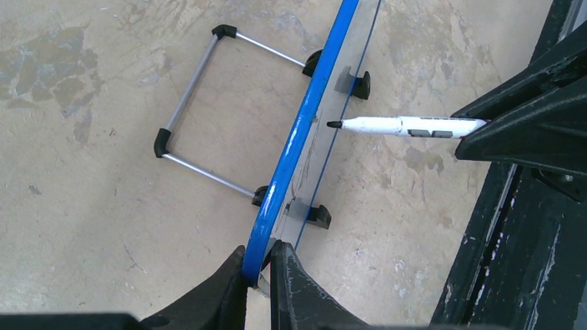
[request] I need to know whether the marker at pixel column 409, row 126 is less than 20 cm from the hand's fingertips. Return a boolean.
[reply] true
